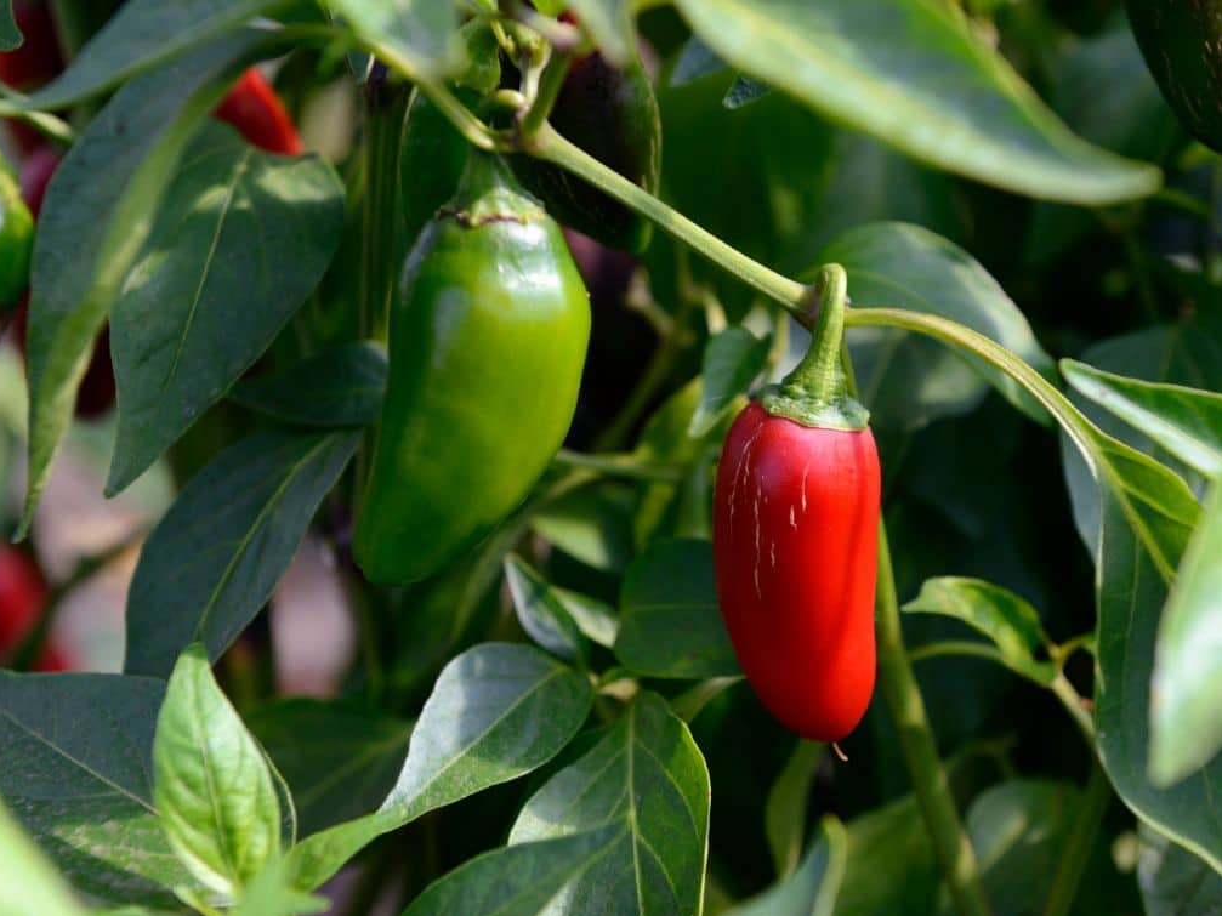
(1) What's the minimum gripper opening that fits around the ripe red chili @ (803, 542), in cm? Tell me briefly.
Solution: Looks like 2.8cm.
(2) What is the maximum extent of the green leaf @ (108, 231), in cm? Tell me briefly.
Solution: Approximately 9.0cm.
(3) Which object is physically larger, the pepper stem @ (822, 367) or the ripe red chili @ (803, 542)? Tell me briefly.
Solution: The ripe red chili, I'd say.
